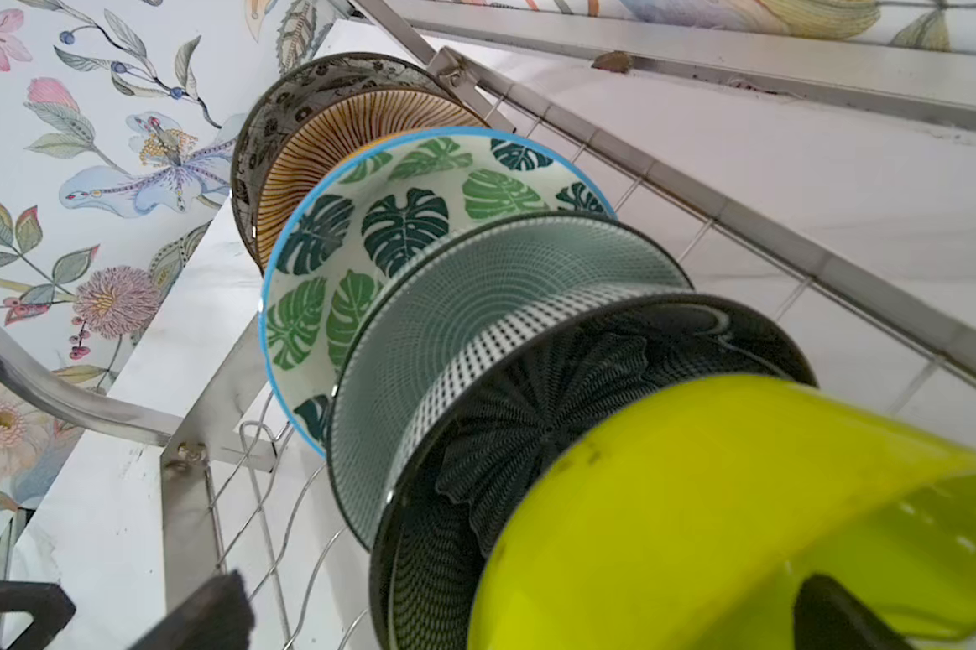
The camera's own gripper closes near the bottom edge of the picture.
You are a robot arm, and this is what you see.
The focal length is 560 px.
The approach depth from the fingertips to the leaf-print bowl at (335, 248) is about 10.1cm.
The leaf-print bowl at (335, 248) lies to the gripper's left.
